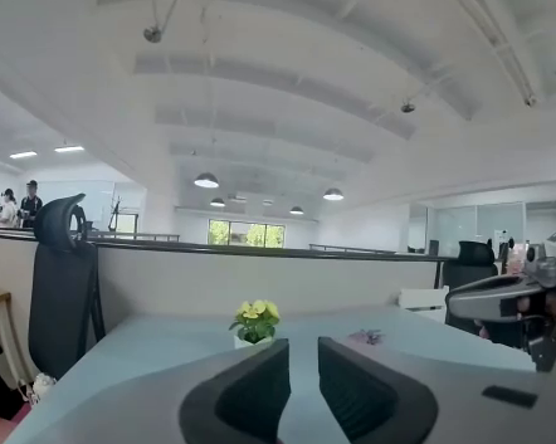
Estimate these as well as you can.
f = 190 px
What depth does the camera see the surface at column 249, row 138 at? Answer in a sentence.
From where the picture was taken, the surface at column 249, row 138 is about 429.8 cm away.
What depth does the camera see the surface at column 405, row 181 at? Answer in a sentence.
From where the picture was taken, the surface at column 405, row 181 is about 351.6 cm away.
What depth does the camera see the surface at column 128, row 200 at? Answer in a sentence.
From where the picture was taken, the surface at column 128, row 200 is about 421.7 cm away.
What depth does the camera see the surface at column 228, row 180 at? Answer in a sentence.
From where the picture was taken, the surface at column 228, row 180 is about 572.0 cm away.
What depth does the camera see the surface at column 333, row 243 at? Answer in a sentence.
From where the picture was taken, the surface at column 333, row 243 is about 513.9 cm away.
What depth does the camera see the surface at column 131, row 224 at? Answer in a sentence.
From where the picture was taken, the surface at column 131, row 224 is about 418.1 cm away.
